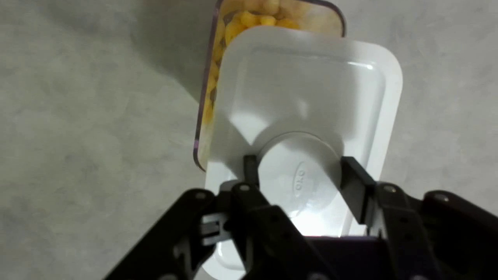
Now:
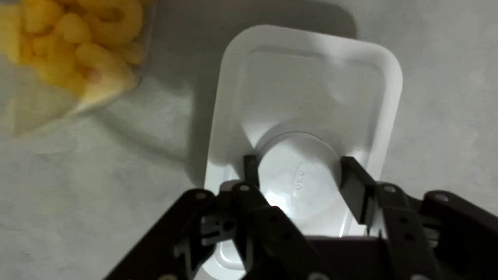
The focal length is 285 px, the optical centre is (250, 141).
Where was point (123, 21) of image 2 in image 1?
hidden
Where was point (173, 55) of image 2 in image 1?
hidden
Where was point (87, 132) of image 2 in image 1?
hidden
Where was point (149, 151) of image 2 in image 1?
hidden
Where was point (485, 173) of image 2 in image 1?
[467, 158]
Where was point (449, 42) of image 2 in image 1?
[439, 91]
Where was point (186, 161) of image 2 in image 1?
hidden
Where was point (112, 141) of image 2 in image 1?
hidden
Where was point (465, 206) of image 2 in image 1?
on the gripper
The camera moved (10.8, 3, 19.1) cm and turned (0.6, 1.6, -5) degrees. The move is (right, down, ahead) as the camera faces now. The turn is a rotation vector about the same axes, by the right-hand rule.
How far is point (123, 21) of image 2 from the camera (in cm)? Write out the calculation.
Match in image 1: hidden, so can't triangulate
Estimated depth ≈ 18.0 cm
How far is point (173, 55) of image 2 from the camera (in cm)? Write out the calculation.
Match in image 1: hidden, so can't triangulate
Estimated depth ≈ 20.4 cm
